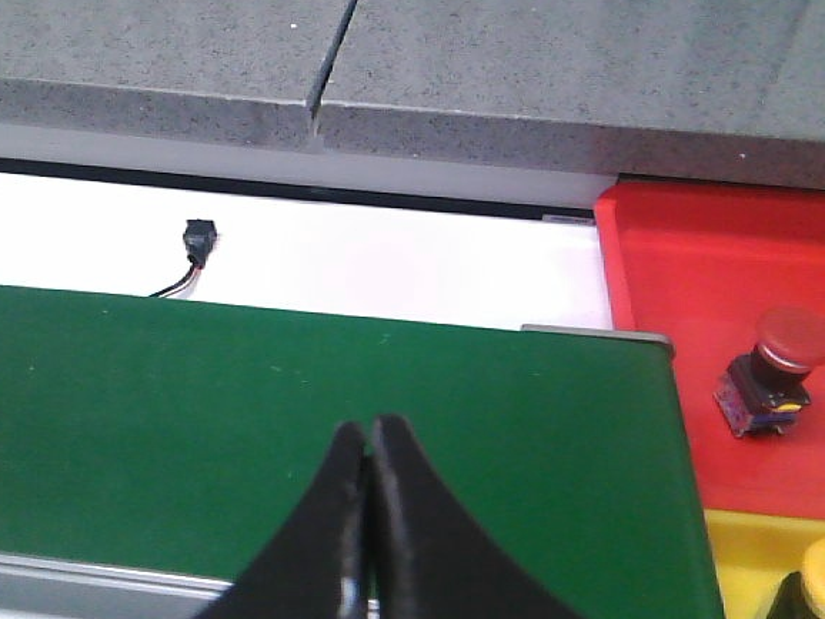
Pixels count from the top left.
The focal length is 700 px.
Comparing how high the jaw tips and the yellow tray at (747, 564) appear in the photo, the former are higher.
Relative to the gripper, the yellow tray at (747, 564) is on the right.
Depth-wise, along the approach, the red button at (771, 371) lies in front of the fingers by 0.241 m.
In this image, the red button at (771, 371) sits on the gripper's right.
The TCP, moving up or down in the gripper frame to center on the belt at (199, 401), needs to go 0.106 m down.
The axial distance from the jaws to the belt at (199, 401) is 0.207 m.
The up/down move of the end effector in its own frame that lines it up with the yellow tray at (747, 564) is 0.186 m down.
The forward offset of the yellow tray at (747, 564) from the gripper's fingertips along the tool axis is 0.188 m.
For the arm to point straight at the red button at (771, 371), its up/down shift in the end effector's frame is 0.106 m down.
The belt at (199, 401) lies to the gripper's left.
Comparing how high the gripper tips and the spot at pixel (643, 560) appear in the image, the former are higher.
